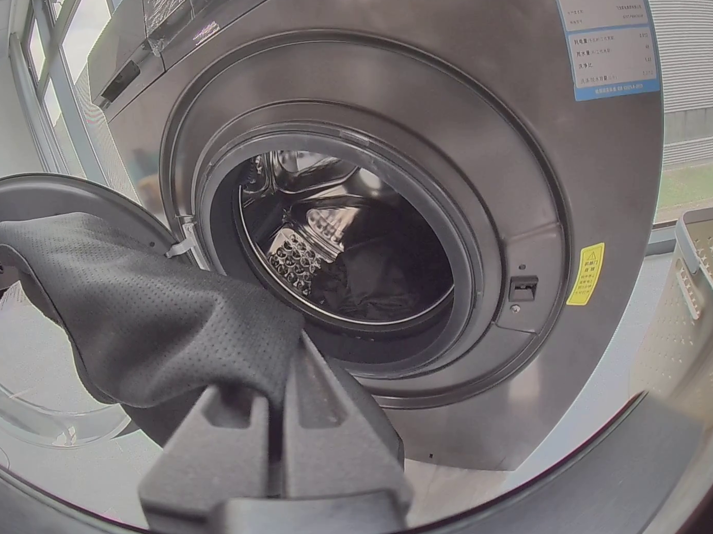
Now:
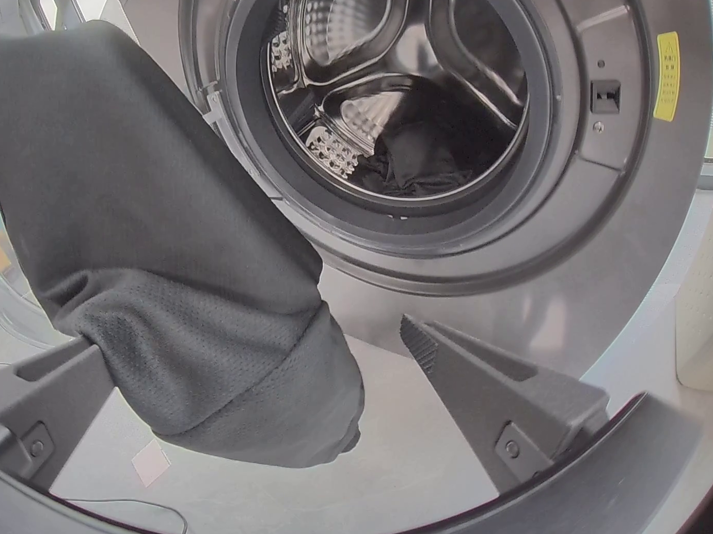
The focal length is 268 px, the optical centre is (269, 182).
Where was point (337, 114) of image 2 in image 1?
[303, 218]
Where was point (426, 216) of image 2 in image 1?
[375, 340]
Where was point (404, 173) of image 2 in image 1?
[359, 292]
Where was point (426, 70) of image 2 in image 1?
[384, 192]
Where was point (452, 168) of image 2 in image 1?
[402, 290]
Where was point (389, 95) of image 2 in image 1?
[352, 209]
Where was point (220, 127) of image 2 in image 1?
[194, 252]
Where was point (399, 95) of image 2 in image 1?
[361, 210]
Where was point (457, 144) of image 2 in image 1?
[409, 262]
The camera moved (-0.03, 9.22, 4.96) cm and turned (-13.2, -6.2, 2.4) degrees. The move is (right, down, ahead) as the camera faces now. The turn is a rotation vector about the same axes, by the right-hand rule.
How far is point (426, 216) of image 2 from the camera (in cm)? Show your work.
In image 1: (375, 340)
Lens distortion: too large to triangulate
Depth ≈ 29.5 cm
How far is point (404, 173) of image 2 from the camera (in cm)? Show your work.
In image 1: (359, 292)
Lens distortion: too large to triangulate
Depth ≈ 37.7 cm
